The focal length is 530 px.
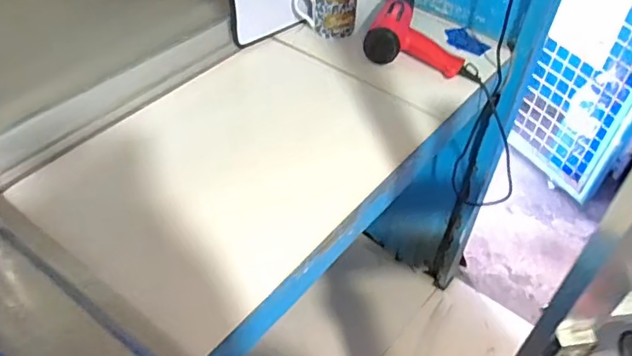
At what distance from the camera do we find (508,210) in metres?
1.943

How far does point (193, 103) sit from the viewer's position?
94.2 centimetres

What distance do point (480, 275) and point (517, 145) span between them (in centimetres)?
58.2

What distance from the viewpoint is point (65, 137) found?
84.5 centimetres

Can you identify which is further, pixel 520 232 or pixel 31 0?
pixel 520 232

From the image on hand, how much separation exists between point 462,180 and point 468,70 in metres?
0.390

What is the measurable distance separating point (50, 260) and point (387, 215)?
116.3cm

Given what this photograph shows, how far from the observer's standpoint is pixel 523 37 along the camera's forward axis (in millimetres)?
1044

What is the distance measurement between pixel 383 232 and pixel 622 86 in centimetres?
88.6

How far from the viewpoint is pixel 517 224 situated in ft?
6.227

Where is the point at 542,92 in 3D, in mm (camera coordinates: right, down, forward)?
(815, -305, 1877)

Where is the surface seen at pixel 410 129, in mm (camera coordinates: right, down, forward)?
(164, -83, 905)

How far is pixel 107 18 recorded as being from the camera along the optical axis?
103.7 cm

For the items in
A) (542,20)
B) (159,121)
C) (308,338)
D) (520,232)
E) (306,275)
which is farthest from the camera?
(520,232)

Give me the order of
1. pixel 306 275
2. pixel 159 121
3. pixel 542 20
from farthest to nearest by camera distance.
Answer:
pixel 542 20, pixel 159 121, pixel 306 275

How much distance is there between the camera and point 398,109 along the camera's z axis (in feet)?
3.088

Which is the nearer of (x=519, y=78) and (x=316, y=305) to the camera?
(x=519, y=78)

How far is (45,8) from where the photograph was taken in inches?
37.61

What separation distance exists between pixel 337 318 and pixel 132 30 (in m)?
0.947

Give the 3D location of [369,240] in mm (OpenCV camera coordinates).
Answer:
(175, 206, 1709)

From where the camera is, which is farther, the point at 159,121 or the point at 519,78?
the point at 519,78

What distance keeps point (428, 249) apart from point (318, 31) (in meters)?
0.805

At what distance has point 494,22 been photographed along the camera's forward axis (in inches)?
42.90
